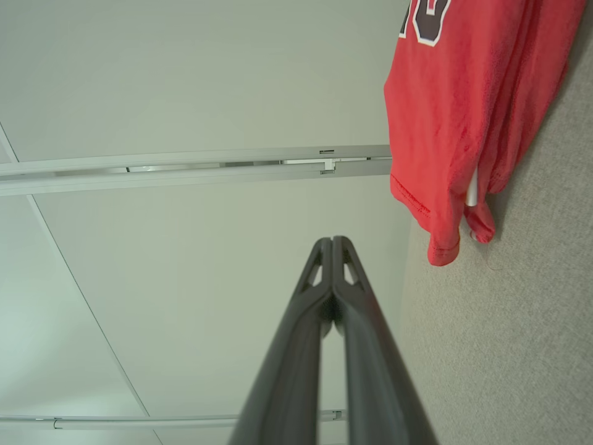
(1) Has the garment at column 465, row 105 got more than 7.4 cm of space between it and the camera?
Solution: yes
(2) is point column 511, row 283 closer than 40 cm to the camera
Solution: yes
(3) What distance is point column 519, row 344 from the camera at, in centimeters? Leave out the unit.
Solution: 17.6
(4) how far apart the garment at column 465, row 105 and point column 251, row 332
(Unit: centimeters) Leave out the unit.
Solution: 78.8
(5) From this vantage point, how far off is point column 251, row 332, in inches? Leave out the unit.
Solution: 32.7
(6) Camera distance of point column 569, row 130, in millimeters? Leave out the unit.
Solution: 136
